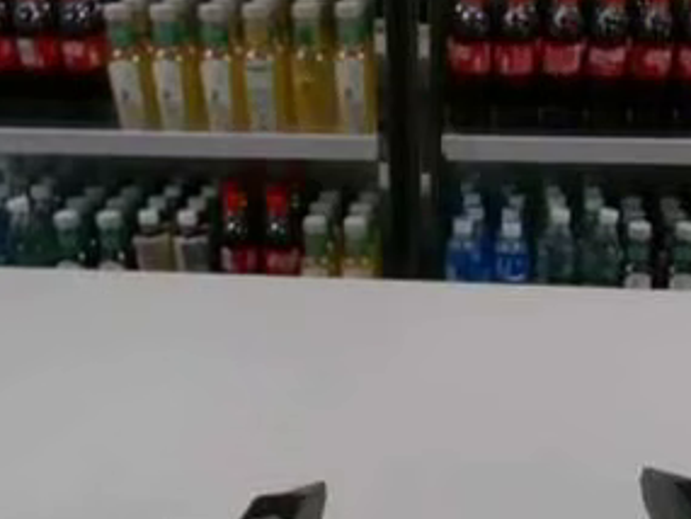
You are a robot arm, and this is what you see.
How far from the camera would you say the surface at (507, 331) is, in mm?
Approximately 545 mm.
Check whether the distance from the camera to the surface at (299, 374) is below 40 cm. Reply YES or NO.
NO
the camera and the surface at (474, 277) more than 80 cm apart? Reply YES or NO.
YES
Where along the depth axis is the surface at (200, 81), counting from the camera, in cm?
Approximately 137.6 cm.
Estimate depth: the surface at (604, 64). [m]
It's 1.232 m away.
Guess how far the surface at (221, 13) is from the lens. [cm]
I'd say 133.1 cm.
